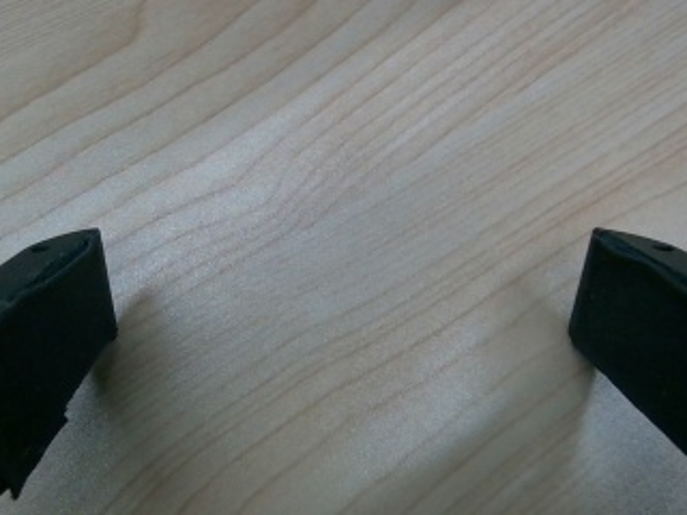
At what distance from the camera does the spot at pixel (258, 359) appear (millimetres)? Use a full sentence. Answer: The camera sees the spot at pixel (258, 359) at a depth of 91 millimetres.
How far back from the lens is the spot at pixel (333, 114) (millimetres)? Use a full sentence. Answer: Measured from the camera, the spot at pixel (333, 114) is 115 millimetres away.
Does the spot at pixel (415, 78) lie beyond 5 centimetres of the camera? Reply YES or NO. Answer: YES
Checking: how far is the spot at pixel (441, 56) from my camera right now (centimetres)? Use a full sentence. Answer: The depth of the spot at pixel (441, 56) is 12.5 centimetres.
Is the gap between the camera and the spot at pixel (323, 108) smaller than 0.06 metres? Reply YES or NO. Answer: NO
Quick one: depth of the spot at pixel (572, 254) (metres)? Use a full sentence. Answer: In camera coordinates, the spot at pixel (572, 254) has a depth of 0.106 metres.
